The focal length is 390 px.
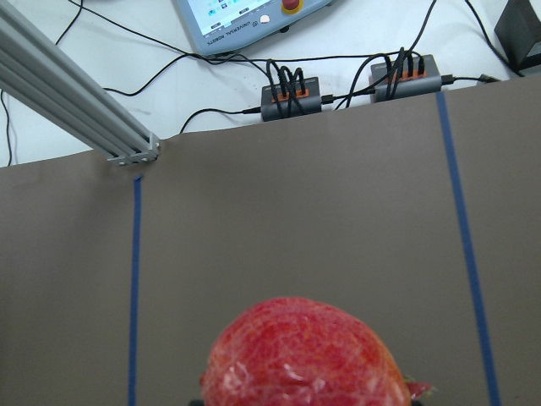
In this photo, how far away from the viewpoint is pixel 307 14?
0.65 meters

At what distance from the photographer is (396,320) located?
42.7 centimetres

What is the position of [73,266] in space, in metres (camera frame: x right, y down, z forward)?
(-0.263, 0.086, 0.521)

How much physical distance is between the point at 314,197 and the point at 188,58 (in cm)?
39.6

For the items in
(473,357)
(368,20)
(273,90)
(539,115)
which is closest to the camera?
(473,357)

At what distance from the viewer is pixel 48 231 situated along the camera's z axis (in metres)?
0.54

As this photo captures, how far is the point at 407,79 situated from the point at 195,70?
361 millimetres

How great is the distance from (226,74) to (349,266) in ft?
1.35

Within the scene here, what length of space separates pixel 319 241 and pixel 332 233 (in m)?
0.02

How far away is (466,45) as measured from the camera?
1.973 ft

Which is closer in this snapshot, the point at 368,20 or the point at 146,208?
the point at 146,208

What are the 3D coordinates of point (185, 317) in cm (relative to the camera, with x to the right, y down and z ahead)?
(-10.3, 14.1, 47.3)

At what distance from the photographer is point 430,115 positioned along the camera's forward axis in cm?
47.9

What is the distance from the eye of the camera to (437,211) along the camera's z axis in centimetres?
44.8

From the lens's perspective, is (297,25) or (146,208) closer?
(146,208)

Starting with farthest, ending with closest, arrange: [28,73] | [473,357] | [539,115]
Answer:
[539,115], [473,357], [28,73]

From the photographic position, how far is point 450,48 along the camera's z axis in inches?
23.85

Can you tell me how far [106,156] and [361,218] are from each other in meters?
0.34

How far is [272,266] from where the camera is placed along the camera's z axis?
1.537ft

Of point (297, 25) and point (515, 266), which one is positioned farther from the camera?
point (297, 25)

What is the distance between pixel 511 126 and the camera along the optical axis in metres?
0.46

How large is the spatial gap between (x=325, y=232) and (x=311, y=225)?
0.063 ft

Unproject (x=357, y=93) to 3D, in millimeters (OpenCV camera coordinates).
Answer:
(133, -164, 592)
